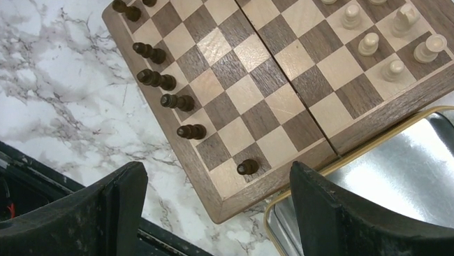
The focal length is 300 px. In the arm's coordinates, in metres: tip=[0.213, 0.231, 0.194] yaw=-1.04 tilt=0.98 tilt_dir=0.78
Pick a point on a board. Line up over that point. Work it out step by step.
Board: pixel (292, 95)
Going straight down, the gripper lands at: (278, 159)
Error right in the picture ~ 0.016 m
Error up in the picture ~ 0.060 m
Picture right, in the arm's axes = (cos(yaw), sin(yaw)) = (cos(-1.04), sin(-1.04)) = (0.506, -0.862)
Picture up, in the arm's axes = (-sin(yaw), cos(yaw)) = (0.862, 0.506)
Move = error right * picture right + error up * picture up = 0.016 * (0.506, -0.862) + 0.060 * (0.862, 0.506) = (0.060, 0.017) m
New position = tip + move = (0.213, 0.231) + (0.060, 0.017) = (0.273, 0.248) m
Distance to move = sqrt(0.060**2 + 0.017**2) = 0.062 m
Lined up already (within 0.02 m)? 0.062 >= 0.02, so no
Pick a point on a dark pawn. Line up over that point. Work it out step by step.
Dark pawn: pixel (150, 77)
Going straight down, the gripper lands at: (278, 159)
Error right in the picture ~ -0.111 m
Error up in the picture ~ 0.079 m
Picture right, in the arm's axes = (cos(yaw), sin(yaw)) = (cos(-1.04), sin(-1.04)) = (0.506, -0.862)
Picture up, in the arm's axes = (-sin(yaw), cos(yaw)) = (0.862, 0.506)
Move = error right * picture right + error up * picture up = -0.111 * (0.506, -0.862) + 0.079 * (0.862, 0.506) = (0.012, 0.136) m
New position = tip + move = (0.213, 0.231) + (0.012, 0.136) = (0.225, 0.367) m
Distance to move = sqrt(0.012**2 + 0.136**2) = 0.137 m
Lined up already (within 0.02 m)? 0.137 >= 0.02, so no
